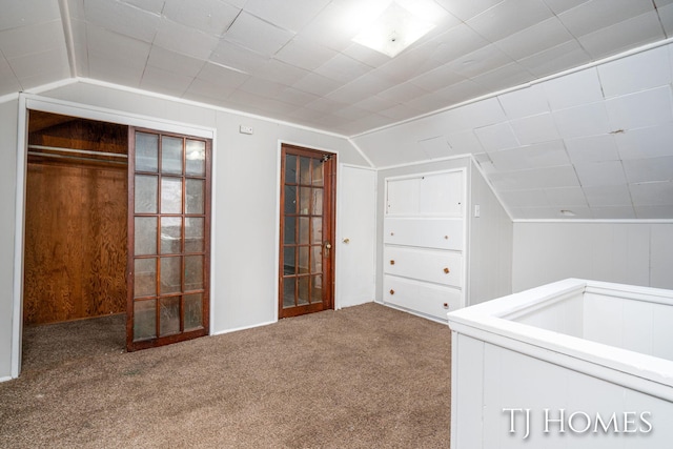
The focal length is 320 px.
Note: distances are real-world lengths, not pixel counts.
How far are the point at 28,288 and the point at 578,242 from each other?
5.90 metres

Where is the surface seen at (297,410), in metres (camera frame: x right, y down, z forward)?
(-0.25, 1.16, 1.98)

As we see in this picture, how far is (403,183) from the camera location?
13.8 feet

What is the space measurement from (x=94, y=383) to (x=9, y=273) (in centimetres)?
100

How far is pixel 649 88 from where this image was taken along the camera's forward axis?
2.15 m

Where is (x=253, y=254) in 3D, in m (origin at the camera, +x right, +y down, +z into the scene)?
(-0.91, 0.33, 3.50)

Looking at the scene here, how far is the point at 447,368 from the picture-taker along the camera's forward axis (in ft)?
8.28

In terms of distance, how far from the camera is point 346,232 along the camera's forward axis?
426cm

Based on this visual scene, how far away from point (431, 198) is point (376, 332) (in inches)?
67.0

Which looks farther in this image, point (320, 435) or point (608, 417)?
point (320, 435)

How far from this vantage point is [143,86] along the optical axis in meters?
2.79

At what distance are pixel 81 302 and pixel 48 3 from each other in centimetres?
324

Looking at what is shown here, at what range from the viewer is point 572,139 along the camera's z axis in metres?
2.73

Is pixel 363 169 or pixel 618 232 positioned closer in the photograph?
pixel 618 232

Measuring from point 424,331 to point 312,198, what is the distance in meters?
2.03

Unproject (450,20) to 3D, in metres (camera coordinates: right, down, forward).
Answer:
(0.64, -1.15, 1.80)

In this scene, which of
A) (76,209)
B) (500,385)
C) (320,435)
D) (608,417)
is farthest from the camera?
(76,209)

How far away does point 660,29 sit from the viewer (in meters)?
1.82

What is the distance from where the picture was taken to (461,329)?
3.74ft

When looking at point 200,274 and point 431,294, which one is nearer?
point 200,274

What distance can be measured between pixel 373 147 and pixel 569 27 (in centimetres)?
254

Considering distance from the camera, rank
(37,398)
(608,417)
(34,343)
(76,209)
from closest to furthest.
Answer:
1. (608,417)
2. (37,398)
3. (34,343)
4. (76,209)

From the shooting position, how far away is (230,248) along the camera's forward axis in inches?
132
